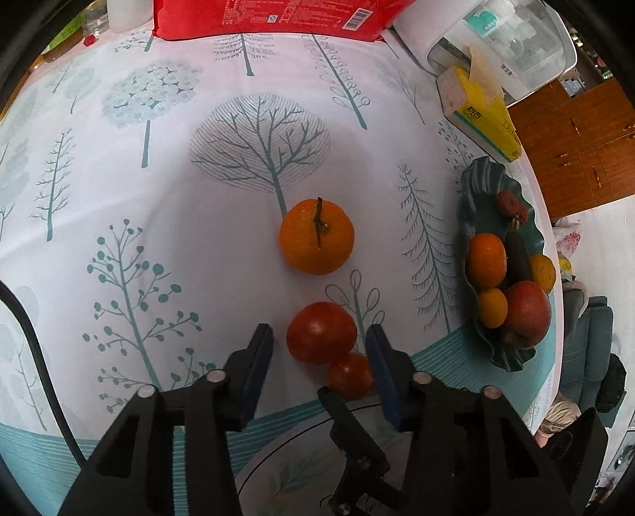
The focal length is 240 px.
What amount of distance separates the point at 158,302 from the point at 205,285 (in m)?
0.029

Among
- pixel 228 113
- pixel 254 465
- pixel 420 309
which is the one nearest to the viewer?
pixel 254 465

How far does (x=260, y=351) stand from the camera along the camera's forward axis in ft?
0.311

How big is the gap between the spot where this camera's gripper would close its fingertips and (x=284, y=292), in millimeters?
28

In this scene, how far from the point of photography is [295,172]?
0.148 meters

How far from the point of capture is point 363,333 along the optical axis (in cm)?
14.9

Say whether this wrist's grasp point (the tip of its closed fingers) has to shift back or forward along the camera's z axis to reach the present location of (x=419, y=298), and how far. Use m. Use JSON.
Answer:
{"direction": "forward", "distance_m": 0.038}

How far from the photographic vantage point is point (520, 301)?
156 mm

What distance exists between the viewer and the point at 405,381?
7.9 cm

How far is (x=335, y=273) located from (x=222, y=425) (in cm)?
10.7

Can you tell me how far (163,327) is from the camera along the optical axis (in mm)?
109

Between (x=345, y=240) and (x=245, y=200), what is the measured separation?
0.207 feet

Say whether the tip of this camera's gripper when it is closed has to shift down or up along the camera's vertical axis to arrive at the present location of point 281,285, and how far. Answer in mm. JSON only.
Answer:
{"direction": "up", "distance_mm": 26}

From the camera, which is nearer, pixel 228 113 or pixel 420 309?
pixel 228 113

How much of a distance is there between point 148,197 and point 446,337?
0.772ft

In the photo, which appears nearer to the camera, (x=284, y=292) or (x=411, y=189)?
(x=284, y=292)

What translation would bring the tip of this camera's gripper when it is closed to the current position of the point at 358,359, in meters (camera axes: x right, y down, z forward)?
(0.023, 0.013, -0.008)

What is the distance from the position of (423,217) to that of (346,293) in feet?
0.314

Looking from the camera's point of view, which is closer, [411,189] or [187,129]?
[187,129]

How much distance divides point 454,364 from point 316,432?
13.0 cm

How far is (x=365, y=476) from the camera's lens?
0.086 m

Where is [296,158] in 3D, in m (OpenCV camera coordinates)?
(-0.013, -0.073, 0.149)

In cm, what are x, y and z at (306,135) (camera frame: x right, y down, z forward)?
(-0.7, -9.5, 15.5)

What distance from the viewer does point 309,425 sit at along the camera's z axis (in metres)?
0.128

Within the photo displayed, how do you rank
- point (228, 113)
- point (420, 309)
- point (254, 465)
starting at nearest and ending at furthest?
point (254, 465) < point (228, 113) < point (420, 309)

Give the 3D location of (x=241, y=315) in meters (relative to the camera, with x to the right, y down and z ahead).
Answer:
(-0.040, 0.025, 0.125)

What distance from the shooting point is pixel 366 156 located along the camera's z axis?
0.171 meters
